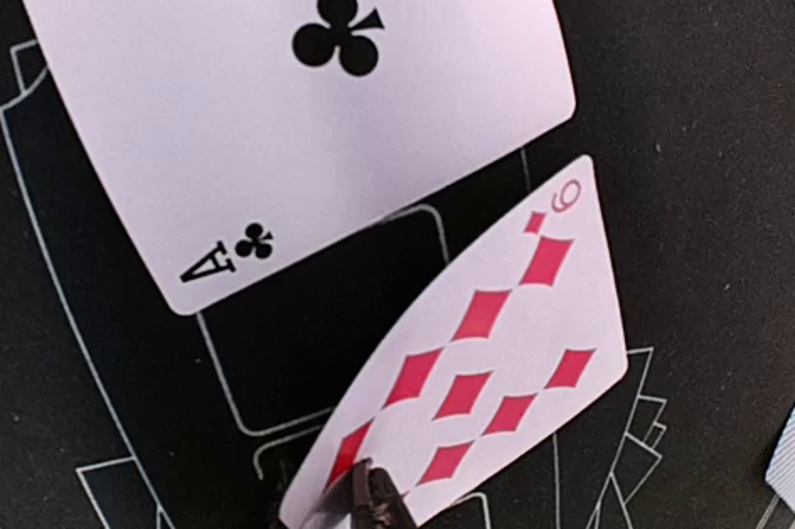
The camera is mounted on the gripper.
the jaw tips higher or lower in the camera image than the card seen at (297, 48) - lower
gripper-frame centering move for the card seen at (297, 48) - 0.005 m left / 0.071 m up
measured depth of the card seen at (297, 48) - 0.089 m
